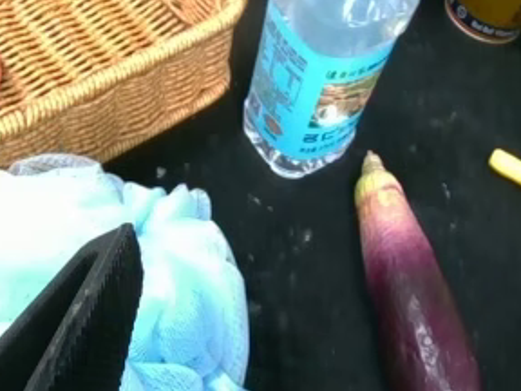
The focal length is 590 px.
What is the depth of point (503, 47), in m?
0.442
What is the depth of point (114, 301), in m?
0.110
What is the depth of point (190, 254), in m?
0.220
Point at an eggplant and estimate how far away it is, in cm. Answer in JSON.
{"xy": [431, 362], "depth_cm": 28.3}
